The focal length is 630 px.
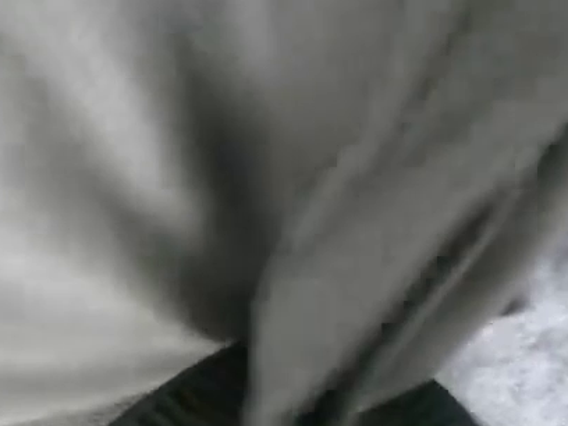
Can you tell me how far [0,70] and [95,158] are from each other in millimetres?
17

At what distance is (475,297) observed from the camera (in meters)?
0.10

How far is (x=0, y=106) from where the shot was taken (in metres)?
0.09

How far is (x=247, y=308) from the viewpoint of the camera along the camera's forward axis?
0.12 m

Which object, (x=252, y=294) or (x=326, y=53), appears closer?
(x=326, y=53)

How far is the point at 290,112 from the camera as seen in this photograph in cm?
9.1

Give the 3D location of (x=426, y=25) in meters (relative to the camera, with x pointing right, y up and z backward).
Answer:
(0.019, 0.024, -0.081)

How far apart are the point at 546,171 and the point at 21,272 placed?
8.6cm

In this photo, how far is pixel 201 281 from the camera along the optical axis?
11.1cm

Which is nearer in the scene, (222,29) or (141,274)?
(222,29)

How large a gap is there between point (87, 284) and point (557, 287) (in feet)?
0.27

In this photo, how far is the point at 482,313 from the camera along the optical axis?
0.346 feet

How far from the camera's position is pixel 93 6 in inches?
3.21

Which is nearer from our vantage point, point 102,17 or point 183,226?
point 102,17

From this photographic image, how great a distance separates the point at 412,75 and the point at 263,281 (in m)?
0.04

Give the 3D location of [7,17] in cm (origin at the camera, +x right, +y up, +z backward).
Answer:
(-3.5, 2.5, -8.3)

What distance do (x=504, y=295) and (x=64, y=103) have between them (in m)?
0.07

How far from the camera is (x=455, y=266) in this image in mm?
100

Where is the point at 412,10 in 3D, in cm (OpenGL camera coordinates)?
(1.7, 2.6, -8.0)

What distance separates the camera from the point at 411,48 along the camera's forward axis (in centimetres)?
8.4
